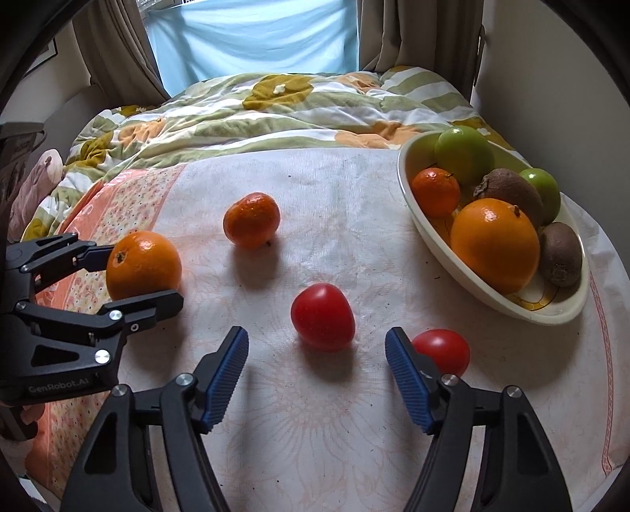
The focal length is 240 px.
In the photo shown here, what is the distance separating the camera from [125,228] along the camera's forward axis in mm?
184

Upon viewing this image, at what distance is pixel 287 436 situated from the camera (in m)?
0.102

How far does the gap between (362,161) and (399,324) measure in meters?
0.152

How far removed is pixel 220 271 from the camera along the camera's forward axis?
154 mm

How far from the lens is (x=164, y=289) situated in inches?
4.89

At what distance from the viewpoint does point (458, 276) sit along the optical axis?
11.8cm

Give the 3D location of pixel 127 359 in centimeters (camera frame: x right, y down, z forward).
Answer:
(-13.2, 6.3, 12.2)

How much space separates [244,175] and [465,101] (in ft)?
3.073

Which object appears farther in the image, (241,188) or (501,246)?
(241,188)

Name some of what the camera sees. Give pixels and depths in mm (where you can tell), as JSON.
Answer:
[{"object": "small mandarin", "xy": [251, 220], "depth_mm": 140}, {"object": "light blue window covering", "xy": [256, 35]}, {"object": "red tomato", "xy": [323, 317], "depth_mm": 111}, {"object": "rumpled flowered quilt", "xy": [275, 114], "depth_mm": 592}, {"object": "cream oval bowl", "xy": [551, 310]}]

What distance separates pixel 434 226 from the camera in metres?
0.158

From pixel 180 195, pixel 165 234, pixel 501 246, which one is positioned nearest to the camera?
pixel 501 246

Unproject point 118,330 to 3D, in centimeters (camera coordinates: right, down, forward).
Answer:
(-9.4, 2.9, 8.4)

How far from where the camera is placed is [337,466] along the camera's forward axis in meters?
0.093

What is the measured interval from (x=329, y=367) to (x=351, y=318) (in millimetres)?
30

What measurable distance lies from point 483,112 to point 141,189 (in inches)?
53.81

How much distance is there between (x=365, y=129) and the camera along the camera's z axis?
1.845 feet

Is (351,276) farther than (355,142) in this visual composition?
No
